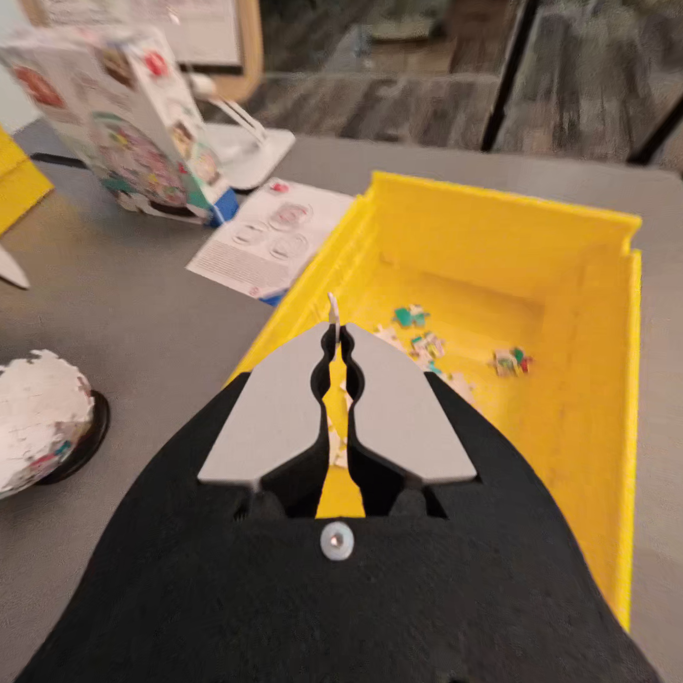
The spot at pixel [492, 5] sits 2184 millimeters from the camera.
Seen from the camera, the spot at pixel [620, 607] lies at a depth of 114 millimeters.
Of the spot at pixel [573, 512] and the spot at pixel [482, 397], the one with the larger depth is the spot at pixel [482, 397].
